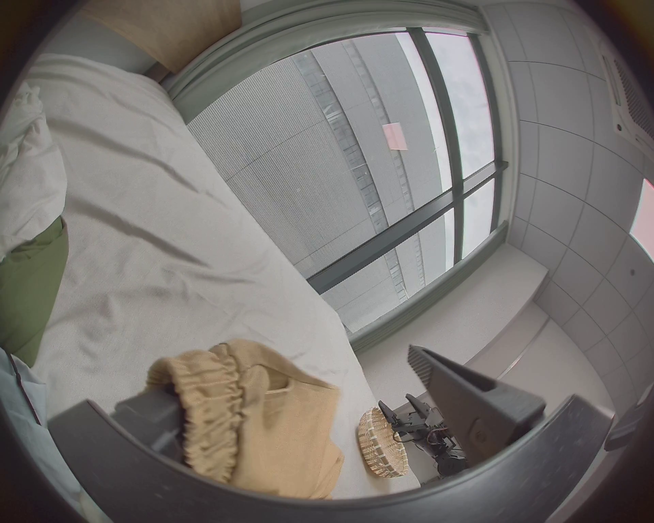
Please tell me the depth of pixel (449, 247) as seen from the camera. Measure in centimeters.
170.9 centimeters from the camera.
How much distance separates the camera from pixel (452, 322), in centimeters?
164.2 centimeters from the camera.
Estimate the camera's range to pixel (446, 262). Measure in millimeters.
Somewhere near 1810 millimeters.
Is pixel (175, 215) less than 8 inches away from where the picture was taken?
No
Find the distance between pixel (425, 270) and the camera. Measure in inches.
Close to 67.9 inches.
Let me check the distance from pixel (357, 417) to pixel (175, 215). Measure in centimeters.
Around 84.9 centimeters.
